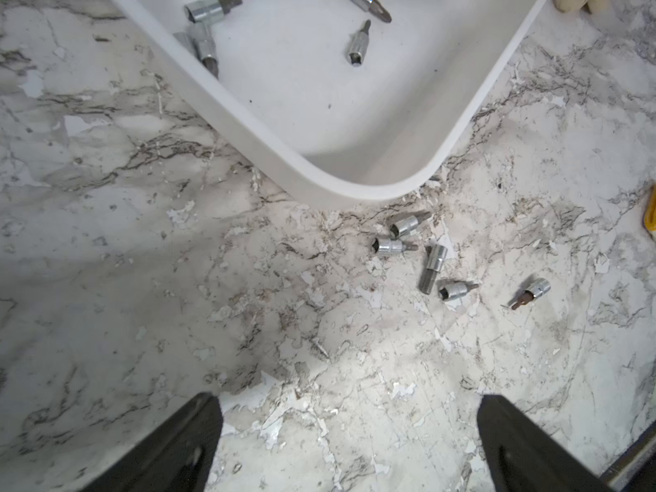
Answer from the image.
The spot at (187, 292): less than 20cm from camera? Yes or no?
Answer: yes
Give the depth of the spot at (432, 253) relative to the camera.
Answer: 18.9cm
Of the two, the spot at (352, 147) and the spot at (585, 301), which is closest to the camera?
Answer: the spot at (352, 147)
